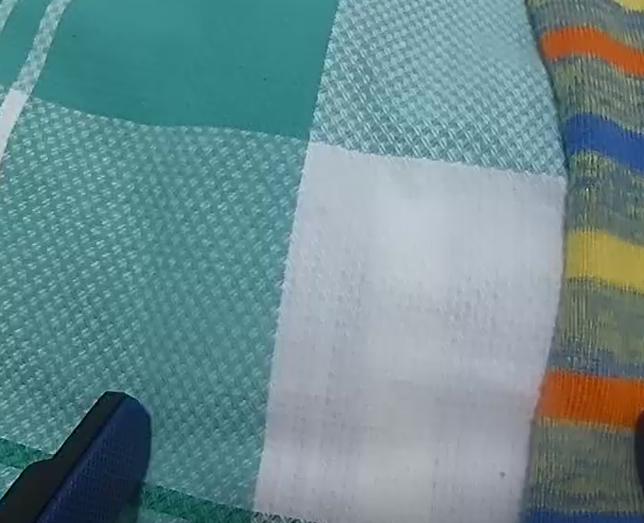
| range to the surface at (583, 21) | 12.5 cm. |
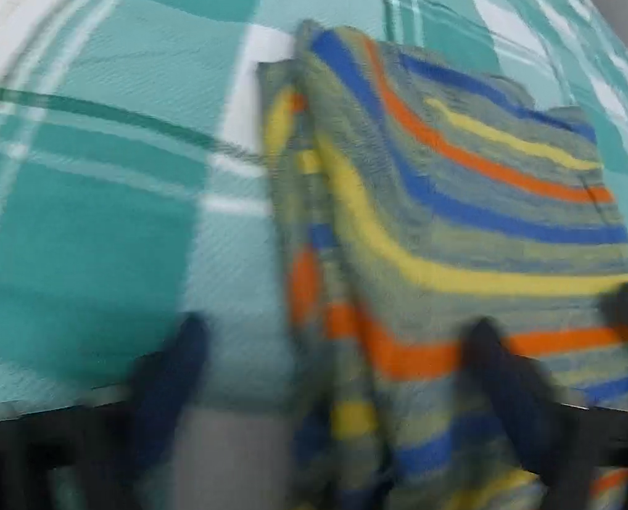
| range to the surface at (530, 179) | 16.1 cm. |
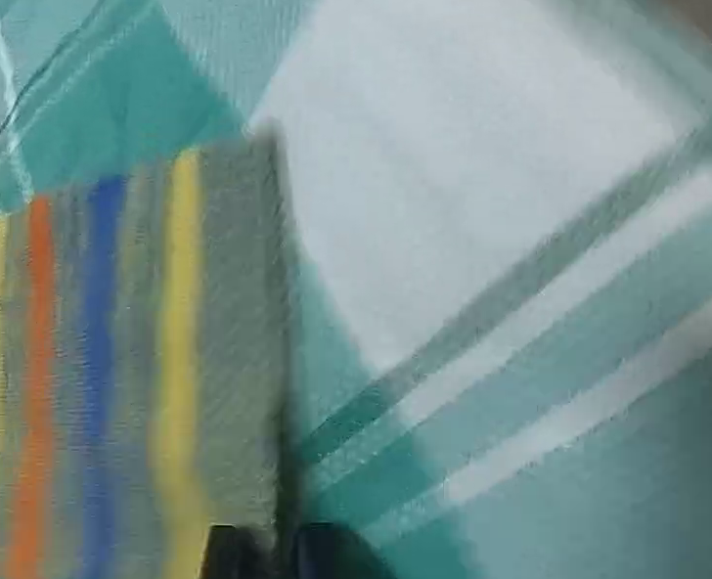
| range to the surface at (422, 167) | 11.1 cm. |
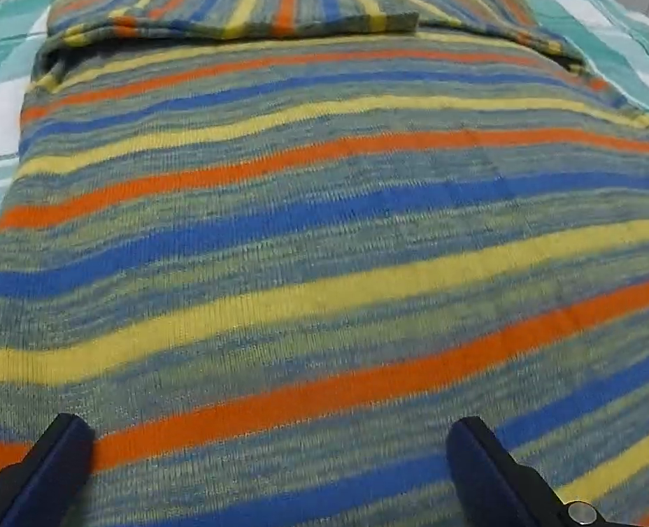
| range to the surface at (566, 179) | 15.9 cm. |
